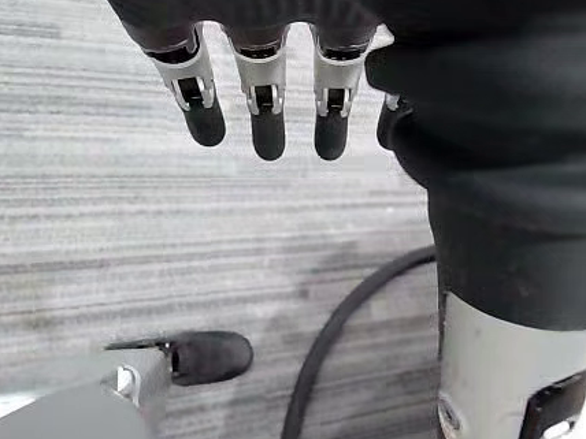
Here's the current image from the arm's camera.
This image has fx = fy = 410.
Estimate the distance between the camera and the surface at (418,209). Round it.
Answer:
Roughly 71 centimetres.
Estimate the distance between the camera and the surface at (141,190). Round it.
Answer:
Roughly 60 centimetres.
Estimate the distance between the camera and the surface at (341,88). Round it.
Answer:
Roughly 16 centimetres.
